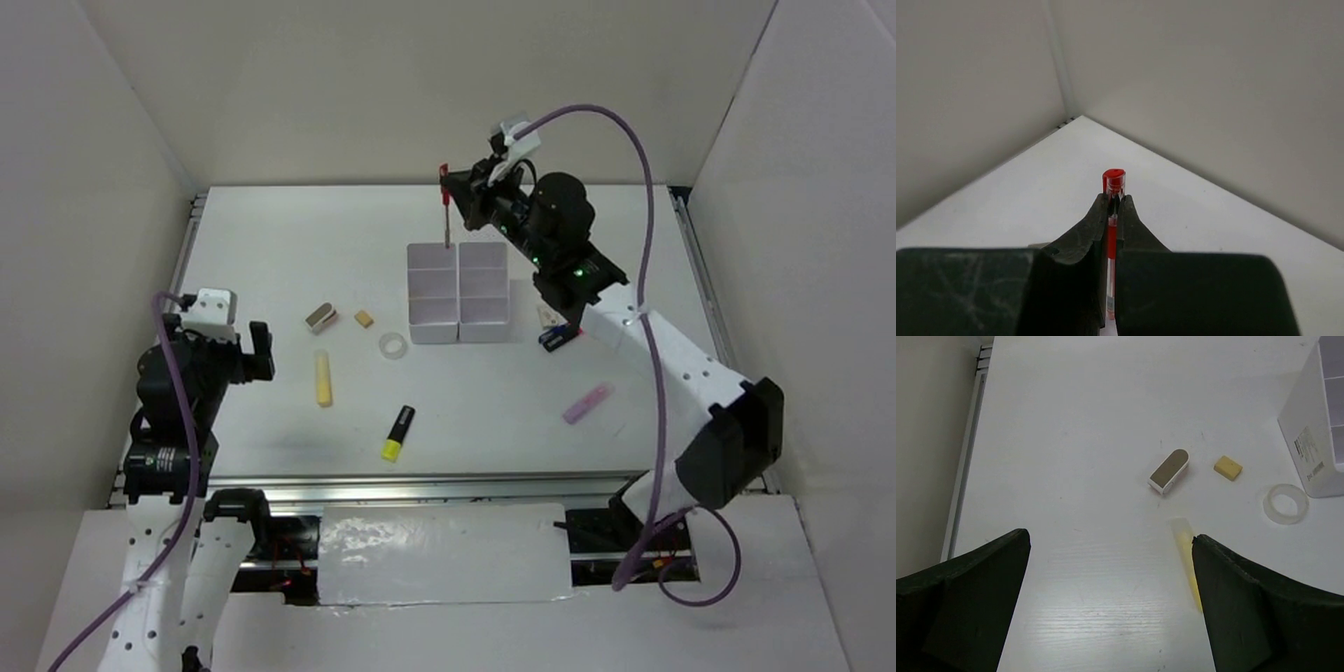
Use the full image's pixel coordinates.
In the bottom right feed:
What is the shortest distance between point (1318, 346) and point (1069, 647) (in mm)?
449

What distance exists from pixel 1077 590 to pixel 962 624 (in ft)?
0.97

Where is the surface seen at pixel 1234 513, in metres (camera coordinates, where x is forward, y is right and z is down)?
(0.398, 0.152, 0.013)

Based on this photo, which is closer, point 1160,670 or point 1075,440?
point 1160,670

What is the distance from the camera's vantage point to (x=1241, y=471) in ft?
1.39

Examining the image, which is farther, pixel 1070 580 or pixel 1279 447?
pixel 1279 447

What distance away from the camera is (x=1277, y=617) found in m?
0.07

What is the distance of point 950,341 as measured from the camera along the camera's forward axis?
1.757 feet

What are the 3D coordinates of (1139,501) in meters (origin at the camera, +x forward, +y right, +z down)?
(0.420, 0.028, -0.003)

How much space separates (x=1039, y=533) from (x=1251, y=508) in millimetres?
289

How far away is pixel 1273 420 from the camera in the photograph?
0.45 m

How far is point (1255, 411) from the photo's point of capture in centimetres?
46.4

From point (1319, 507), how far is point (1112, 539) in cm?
27.6

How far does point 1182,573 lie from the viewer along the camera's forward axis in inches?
14.66

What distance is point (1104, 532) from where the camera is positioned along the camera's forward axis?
0.41 meters

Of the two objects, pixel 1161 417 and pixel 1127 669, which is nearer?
pixel 1127 669

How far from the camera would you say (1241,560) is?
0.339ft

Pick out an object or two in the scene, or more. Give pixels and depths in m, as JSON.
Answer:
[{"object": "metal clip", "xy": [1169, 471], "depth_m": 0.396}, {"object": "pale yellow stick", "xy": [1185, 541], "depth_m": 0.389}]
